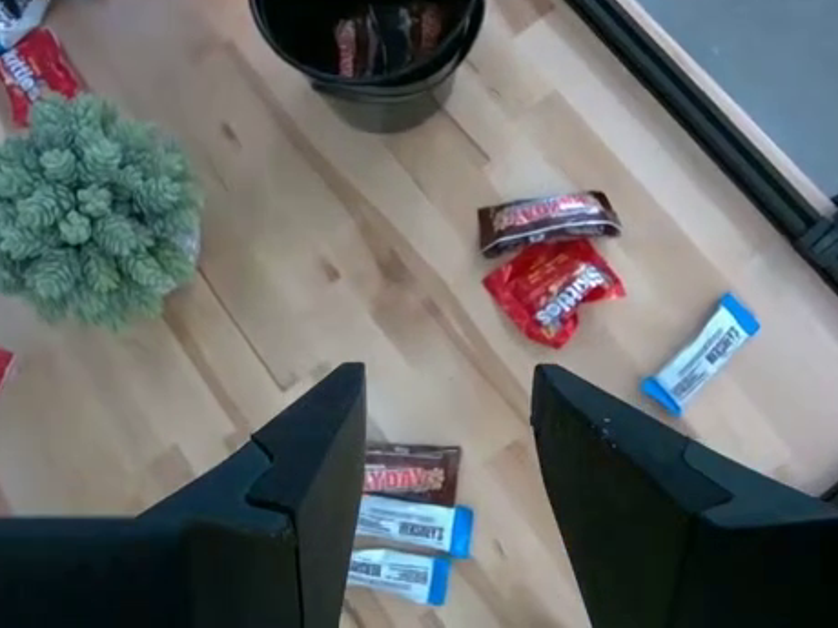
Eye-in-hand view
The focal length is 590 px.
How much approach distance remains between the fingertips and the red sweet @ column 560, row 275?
30.5 cm.
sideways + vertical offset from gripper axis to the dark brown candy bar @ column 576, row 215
10.7 cm to the right / 3.7 cm down.
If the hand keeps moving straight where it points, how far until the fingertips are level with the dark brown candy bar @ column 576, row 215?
31.2 cm.
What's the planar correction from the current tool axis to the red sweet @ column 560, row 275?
9.7 cm to the right / 7.9 cm down.
